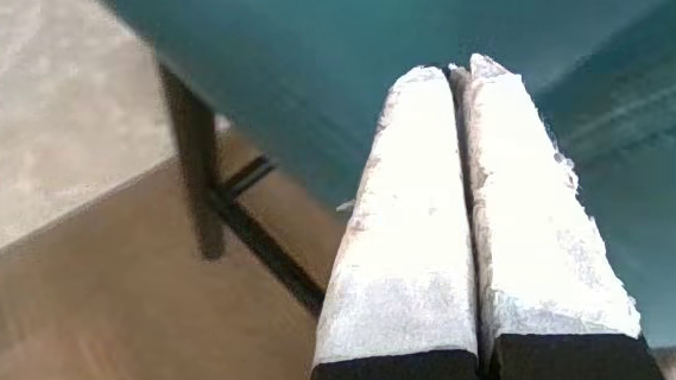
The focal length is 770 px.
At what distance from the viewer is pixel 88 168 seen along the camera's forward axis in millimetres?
936

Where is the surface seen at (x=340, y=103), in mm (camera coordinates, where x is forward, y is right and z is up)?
(264, 1, 30)

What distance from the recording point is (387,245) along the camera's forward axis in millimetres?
101

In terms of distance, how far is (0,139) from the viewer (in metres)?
0.955

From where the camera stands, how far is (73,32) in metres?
1.020

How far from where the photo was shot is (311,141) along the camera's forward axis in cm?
27.6

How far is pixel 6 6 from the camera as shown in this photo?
104.1cm

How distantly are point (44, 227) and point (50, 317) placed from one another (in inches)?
4.25

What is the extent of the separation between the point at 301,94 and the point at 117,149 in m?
0.718

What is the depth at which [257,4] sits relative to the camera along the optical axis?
28.2 centimetres

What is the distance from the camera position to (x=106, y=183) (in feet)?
3.044

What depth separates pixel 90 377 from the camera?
83.8 cm

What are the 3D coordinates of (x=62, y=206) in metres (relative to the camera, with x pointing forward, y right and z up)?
(0.916, -0.318, -0.016)

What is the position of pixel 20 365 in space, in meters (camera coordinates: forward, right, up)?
(0.844, -0.332, -0.182)
